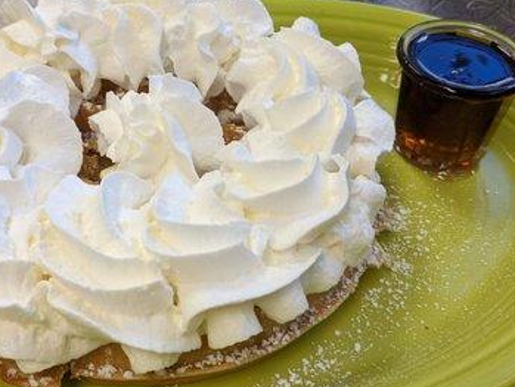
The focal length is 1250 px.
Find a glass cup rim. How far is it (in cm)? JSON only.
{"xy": [477, 36], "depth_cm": 44.4}
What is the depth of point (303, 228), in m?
0.366
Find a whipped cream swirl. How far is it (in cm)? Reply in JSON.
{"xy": [157, 188], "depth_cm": 38.2}
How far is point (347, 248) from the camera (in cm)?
37.6
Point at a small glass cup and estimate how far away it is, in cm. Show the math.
Location: (455, 92)
Endpoints: (424, 169), (481, 25)
Size in pixels = √((481 - 424)² + (169 - 25)²) = 155 px
Physical size ≈ 5.4 cm
Depth = focal length × physical size / size in pixels = 1250 × 5.4 / 155 = 43.5 cm
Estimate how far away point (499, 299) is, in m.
0.395
